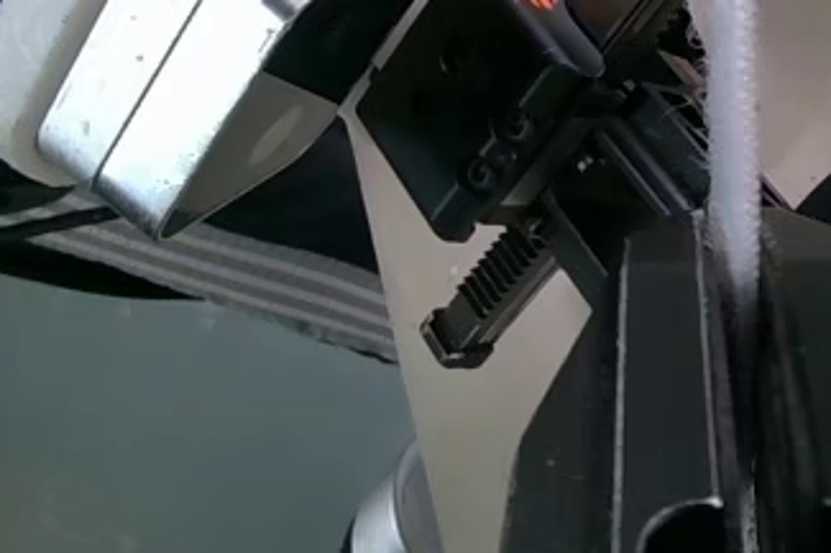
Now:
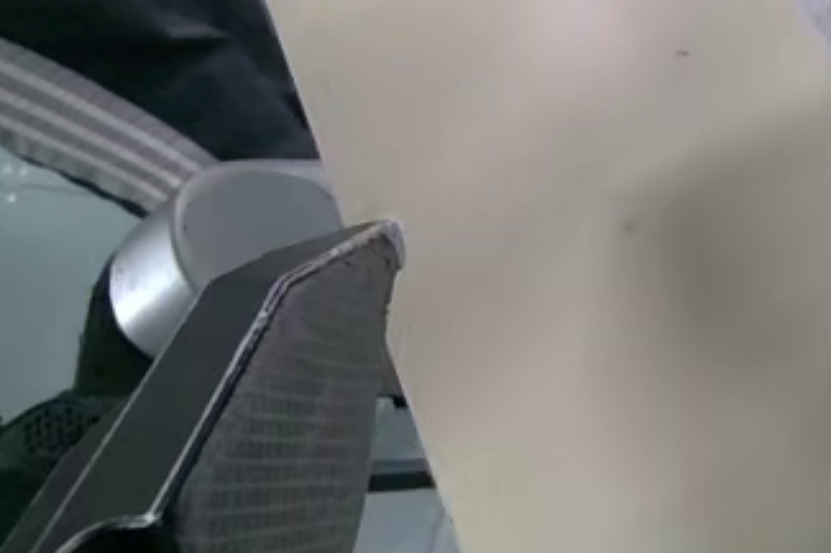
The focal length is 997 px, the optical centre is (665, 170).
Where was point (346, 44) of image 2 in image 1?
[463, 430]
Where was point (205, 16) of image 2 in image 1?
hidden
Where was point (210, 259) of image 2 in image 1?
[427, 519]
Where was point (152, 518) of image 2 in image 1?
on the gripper
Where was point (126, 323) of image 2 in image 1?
out of view
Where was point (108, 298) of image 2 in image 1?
out of view
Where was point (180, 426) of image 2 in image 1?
on the gripper
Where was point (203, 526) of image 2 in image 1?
on the gripper
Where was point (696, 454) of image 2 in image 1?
out of view
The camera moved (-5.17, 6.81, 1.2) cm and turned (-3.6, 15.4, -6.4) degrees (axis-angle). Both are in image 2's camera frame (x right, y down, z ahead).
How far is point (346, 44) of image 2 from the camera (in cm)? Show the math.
Match in image 1: (463, 430)
Lens distortion: small
With the camera's turn undone = (463, 430) rotated by (3.6, -15.4, 6.4) degrees = (138, 345)
Disparity in y = 345 − 44 = 301 px
Pixels from centre = 345 − 170 = 175 px
Depth = (focal length × move down − pixels from centre × move ahead) ÷ disparity = (997 × 6.81 − 175 × 1.2) ÷ 301 = (6789.57 − 210) ÷ 301 = 6579.57 ÷ 301 = 21.9 cm
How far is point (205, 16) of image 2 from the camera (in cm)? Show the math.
Match in image 1: hidden, so can't triangulate
Depth by eye ≈ 83.3 cm
